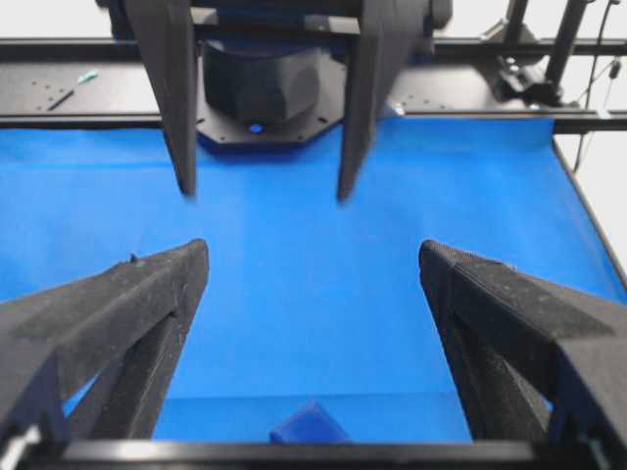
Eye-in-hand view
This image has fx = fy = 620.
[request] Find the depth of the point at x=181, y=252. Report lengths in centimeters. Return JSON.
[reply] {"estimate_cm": 14.9}
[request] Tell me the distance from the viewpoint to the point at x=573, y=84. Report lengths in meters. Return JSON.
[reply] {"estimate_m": 0.752}
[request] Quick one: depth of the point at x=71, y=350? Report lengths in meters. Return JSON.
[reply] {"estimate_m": 0.095}
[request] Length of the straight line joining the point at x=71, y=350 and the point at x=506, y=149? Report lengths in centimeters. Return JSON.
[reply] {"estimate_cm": 61.2}
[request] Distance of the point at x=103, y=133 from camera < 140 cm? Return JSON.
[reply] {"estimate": true}
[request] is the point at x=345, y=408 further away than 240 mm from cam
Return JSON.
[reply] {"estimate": true}
